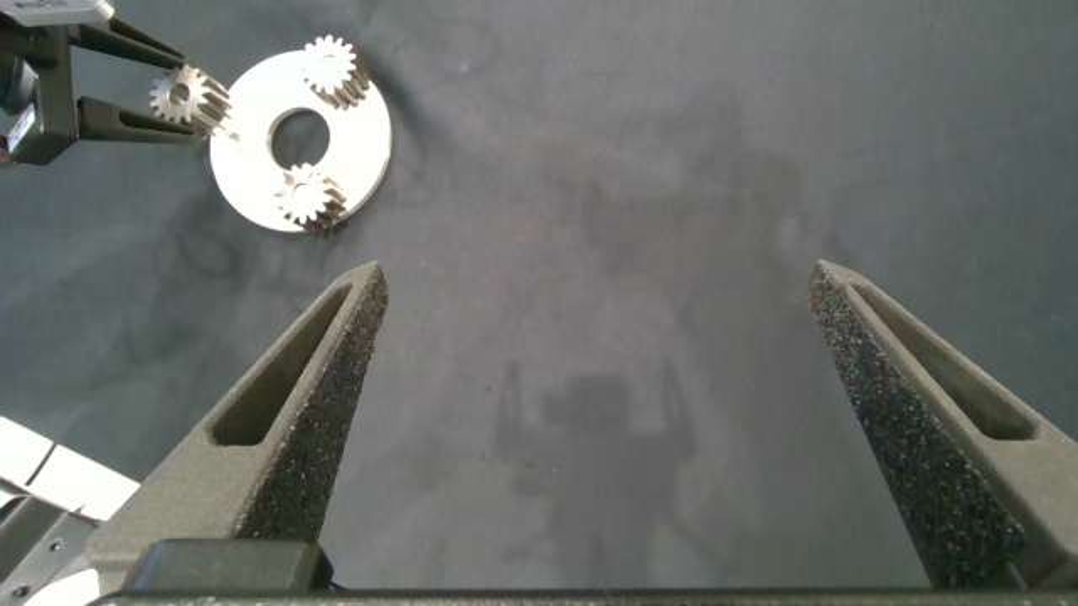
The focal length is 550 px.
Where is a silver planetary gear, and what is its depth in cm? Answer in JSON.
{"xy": [309, 196], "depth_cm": 38.4}
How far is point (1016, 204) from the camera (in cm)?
36.3
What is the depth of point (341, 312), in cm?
10.3
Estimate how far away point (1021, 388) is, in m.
0.352
